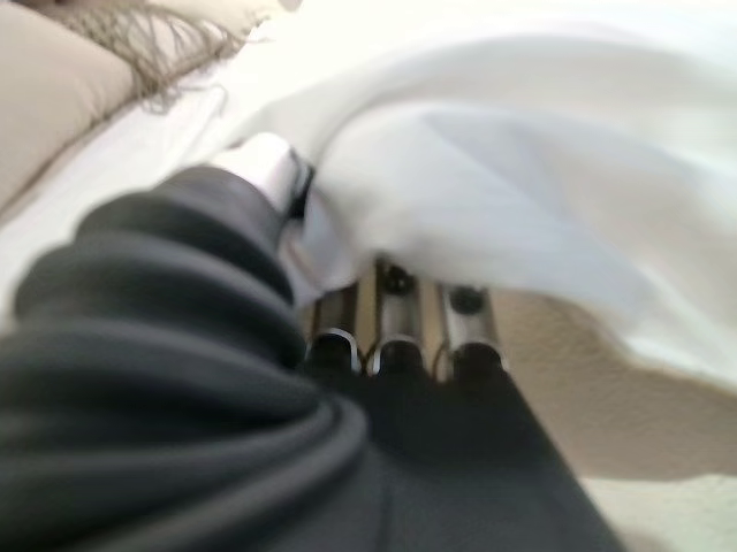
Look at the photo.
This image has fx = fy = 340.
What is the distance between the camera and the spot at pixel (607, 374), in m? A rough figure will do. About 0.18 metres
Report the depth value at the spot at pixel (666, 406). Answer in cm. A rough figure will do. About 17 centimetres
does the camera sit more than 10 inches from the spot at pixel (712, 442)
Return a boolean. False
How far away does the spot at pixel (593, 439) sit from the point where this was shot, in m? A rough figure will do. About 0.17 metres
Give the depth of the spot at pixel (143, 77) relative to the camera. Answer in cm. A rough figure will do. About 73 centimetres
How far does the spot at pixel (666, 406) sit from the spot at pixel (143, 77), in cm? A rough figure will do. About 94 centimetres
